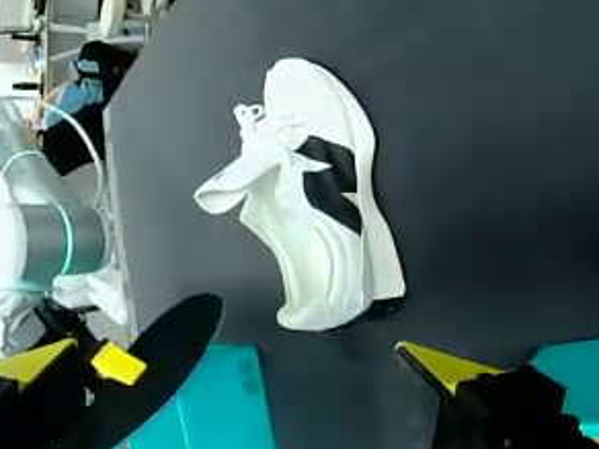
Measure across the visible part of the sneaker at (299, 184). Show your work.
Actual span ≈ 24.2 cm
Edges: (245, 106), (379, 301)
Span in the image = √((379 − 245)² + (301 − 106)²) = 237 px
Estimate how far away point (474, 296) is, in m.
0.326
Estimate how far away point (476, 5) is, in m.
0.309
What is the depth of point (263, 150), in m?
0.403
